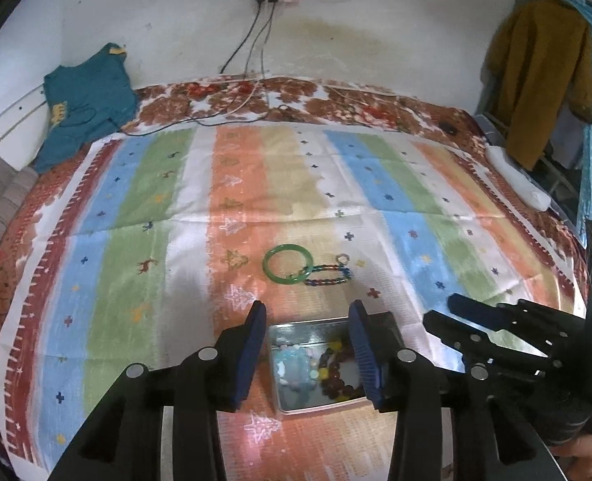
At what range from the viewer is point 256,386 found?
242 mm

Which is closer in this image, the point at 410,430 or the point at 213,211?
the point at 410,430

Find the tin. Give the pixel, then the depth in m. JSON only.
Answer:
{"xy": [290, 333], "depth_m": 0.257}

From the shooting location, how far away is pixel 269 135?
646mm

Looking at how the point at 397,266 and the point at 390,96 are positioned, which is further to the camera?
the point at 390,96

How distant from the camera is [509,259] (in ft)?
1.494

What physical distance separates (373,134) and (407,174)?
9.23 inches

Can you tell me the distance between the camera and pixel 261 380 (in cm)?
24.9

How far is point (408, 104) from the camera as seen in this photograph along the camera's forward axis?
960mm

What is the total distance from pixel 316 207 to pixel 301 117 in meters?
0.464

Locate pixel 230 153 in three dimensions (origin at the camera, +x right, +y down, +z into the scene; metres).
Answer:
(-0.156, -0.207, 0.559)

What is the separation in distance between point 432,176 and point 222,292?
652mm

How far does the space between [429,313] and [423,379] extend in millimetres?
115

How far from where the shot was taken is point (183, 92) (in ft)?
2.528

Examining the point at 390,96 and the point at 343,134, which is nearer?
the point at 343,134

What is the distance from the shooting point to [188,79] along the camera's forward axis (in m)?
0.824

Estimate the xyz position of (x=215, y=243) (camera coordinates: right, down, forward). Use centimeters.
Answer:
(-12.5, 0.4, 37.7)

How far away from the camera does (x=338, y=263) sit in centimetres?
38.6
